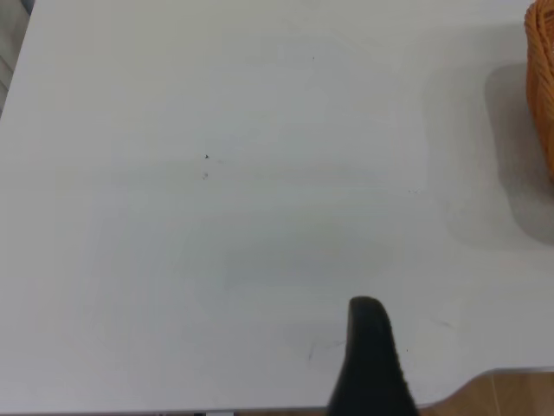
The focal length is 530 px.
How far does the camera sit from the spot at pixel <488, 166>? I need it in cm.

about 49.6 centimetres

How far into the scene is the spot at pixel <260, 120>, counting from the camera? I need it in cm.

about 53.0 centimetres

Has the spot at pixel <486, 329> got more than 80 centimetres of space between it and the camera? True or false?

false

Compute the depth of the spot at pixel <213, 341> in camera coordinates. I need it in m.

about 0.432 metres

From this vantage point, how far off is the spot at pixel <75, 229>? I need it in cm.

about 48.4 centimetres

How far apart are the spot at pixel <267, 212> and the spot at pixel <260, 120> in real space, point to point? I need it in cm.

about 10.4 centimetres

